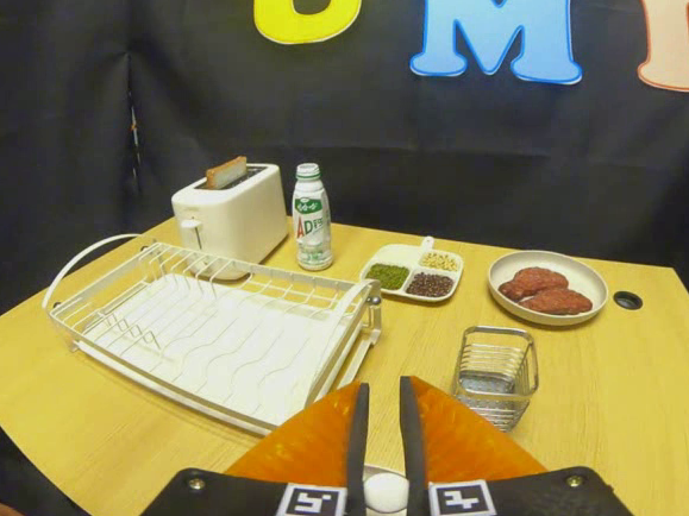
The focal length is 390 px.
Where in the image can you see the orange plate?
[308, 446]

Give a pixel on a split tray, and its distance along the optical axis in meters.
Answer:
[413,271], 0.634 meters

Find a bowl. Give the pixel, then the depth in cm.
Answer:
(500,281), 60.0 cm

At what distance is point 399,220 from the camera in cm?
85.8

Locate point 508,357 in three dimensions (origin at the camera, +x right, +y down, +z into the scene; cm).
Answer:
(16.7, 12.2, 36.8)

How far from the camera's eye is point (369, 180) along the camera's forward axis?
833mm

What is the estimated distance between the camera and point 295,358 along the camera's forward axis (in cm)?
45.7

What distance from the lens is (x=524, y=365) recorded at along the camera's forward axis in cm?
34.5

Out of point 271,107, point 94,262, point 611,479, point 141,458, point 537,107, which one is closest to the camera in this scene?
point 611,479

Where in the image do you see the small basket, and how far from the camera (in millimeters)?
[494,375], 387 millimeters

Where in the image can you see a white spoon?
(386, 495)

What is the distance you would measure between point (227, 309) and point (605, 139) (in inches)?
30.24

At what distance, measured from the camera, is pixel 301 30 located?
2.313 ft

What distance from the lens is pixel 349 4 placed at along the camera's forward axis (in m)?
0.645

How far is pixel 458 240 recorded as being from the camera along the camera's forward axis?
2.736ft

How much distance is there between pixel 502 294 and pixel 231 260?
41.5cm

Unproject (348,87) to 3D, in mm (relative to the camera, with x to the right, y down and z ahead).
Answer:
(-1, -407, 743)

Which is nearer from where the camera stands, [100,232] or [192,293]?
[192,293]

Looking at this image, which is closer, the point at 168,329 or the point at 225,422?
the point at 225,422

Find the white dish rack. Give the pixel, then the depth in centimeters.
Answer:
(213, 339), 48.8 centimeters

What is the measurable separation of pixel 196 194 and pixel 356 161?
1.226ft

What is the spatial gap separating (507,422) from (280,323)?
32.1 cm

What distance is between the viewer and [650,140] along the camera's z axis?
0.569m
